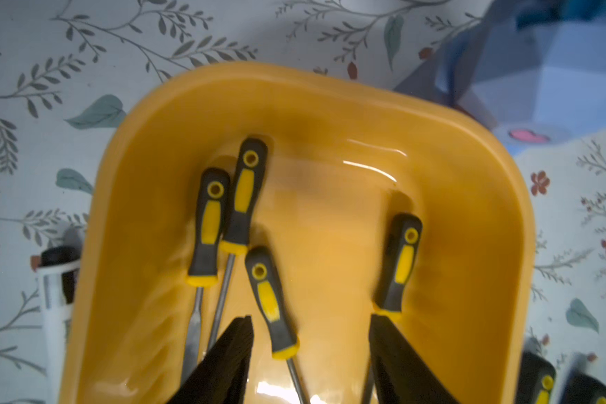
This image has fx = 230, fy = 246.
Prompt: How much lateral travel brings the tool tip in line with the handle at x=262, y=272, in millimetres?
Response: Close to 25 mm to the left.

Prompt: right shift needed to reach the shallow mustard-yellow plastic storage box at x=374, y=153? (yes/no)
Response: yes

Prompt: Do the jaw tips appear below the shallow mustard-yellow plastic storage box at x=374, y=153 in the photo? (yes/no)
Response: Yes.

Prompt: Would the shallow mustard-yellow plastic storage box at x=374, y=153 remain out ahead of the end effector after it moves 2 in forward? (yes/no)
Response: yes

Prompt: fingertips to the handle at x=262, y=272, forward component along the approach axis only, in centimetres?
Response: The handle at x=262, y=272: 3.8 cm.

